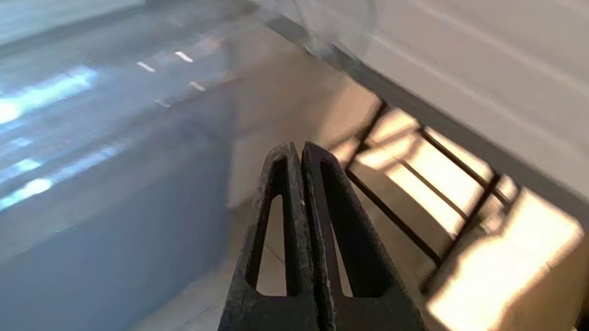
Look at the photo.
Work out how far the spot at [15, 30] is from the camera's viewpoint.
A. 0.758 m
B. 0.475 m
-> B
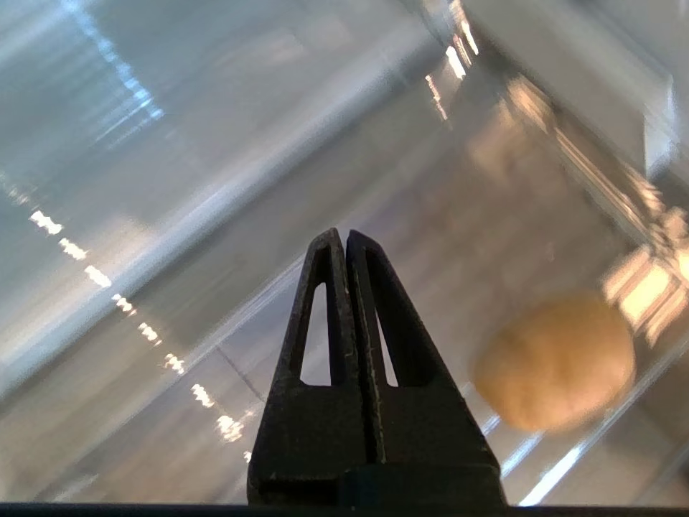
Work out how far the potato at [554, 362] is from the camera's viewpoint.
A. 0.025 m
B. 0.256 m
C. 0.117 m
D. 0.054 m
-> B
